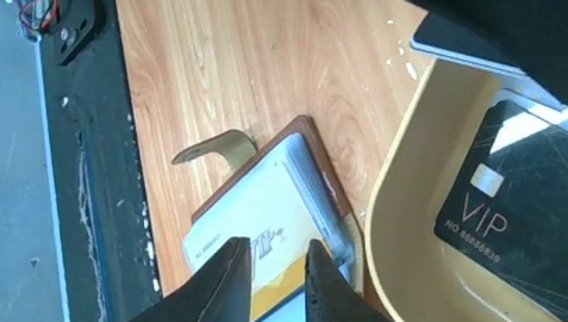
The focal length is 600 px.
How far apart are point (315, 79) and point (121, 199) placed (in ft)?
0.63

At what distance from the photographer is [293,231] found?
0.912 ft

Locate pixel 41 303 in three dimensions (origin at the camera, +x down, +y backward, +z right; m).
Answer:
(0.117, -0.495, -0.199)

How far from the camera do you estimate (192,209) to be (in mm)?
362

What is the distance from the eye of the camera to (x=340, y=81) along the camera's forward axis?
0.942 ft

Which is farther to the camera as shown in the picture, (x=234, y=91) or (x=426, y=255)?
(x=234, y=91)

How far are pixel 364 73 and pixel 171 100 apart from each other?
0.516ft

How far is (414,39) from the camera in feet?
0.57

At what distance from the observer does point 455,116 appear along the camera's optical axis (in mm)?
217

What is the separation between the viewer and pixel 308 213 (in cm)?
27.3

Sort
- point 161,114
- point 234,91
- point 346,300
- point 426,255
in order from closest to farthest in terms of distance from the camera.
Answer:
point 346,300
point 426,255
point 234,91
point 161,114

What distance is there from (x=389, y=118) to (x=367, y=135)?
1.4 cm

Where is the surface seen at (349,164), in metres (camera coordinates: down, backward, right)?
(0.002, -0.279, 0.030)

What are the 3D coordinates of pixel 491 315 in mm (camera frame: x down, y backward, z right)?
(55, -212, 74)

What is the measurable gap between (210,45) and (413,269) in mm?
204

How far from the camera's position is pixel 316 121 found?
0.30m

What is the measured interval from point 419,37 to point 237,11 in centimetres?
19.5

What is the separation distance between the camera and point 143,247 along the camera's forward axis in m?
0.40

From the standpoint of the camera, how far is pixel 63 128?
492 millimetres

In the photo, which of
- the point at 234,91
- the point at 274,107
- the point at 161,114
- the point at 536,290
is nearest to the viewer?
the point at 536,290

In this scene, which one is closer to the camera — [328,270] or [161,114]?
[328,270]

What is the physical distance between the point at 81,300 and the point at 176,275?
11.9cm

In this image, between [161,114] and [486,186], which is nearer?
[486,186]
